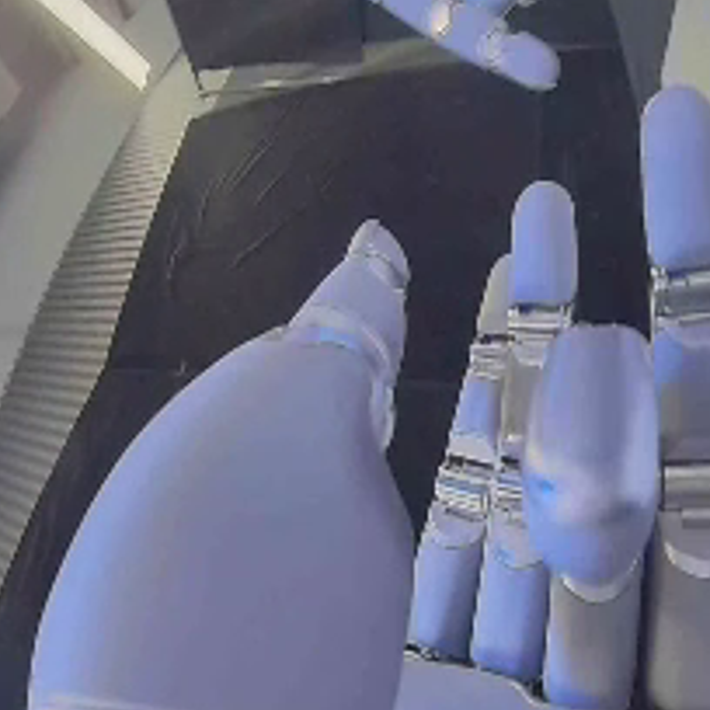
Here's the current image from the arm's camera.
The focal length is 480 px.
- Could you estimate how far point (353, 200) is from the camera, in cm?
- 105.9 cm
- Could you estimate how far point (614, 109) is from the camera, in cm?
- 95.8 cm
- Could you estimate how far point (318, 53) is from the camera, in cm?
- 126.7 cm
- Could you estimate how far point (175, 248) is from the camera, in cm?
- 121.6 cm
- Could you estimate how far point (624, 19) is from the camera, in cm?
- 44.7 cm
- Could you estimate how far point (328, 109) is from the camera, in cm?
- 122.5 cm
